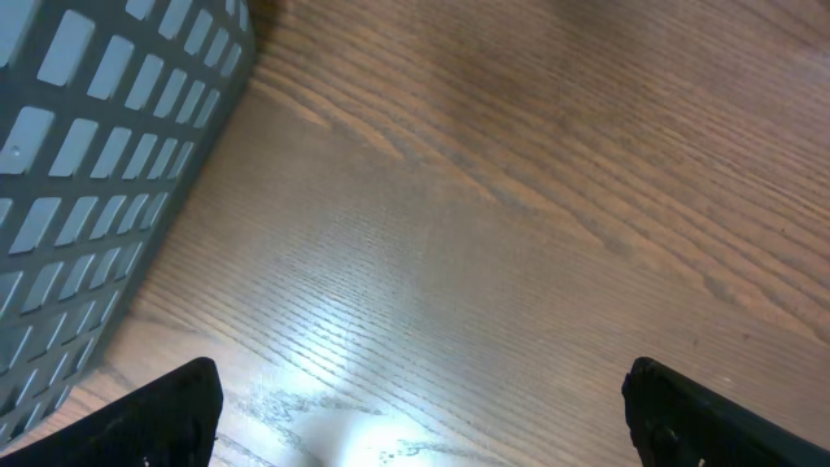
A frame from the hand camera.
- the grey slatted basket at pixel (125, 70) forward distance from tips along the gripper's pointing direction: 12 cm.
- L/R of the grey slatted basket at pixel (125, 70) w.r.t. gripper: Left.
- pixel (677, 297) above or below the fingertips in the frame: Above.
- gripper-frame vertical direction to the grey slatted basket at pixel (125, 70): Up.
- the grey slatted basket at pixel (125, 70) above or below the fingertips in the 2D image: Above.
